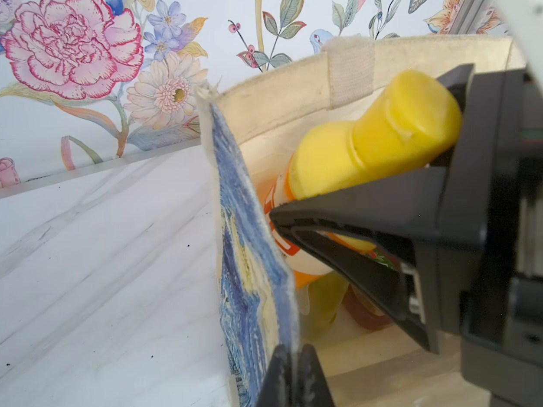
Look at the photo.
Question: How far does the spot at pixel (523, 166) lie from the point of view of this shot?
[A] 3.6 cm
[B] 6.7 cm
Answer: B

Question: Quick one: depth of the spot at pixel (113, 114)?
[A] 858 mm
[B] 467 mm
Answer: B

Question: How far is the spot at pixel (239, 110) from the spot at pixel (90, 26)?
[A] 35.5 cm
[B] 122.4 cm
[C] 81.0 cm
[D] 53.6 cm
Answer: A

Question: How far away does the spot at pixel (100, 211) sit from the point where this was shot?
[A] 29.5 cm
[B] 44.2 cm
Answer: B

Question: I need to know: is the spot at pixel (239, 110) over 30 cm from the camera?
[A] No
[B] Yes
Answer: A

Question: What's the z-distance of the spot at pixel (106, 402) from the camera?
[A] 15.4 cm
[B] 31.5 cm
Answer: B

